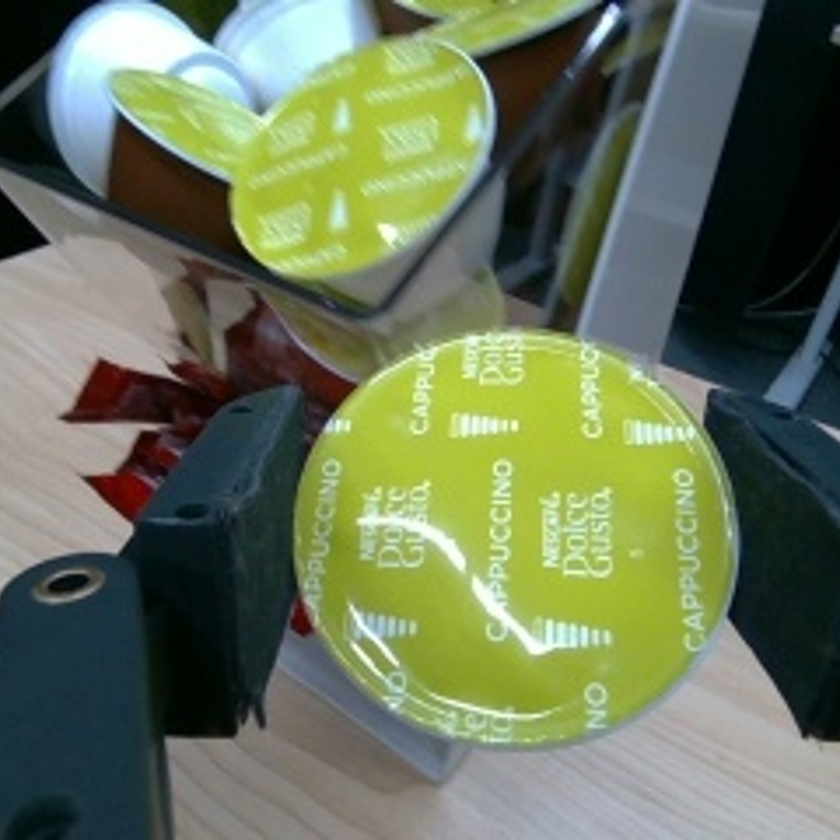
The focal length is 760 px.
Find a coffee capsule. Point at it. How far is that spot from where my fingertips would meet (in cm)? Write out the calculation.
Where the fingertips would meet: at (499, 478), depth ≈ 11.2 cm
Coffee capsule: at (512, 533), depth ≈ 8.7 cm
Ahead = object depth − fingertip depth = 8.7 − 11.2 = -2.5 cm
Right of the fingertips ≈ 0.0 cm
Down from the fingertips ≈ 0.5 cm
Total distance = √(ahead² + right² + down²) = √((-2.5)² + 0.0² + 0.5²) = 2.5 cm
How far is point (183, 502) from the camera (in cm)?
7.4
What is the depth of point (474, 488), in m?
0.089
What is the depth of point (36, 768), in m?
0.049
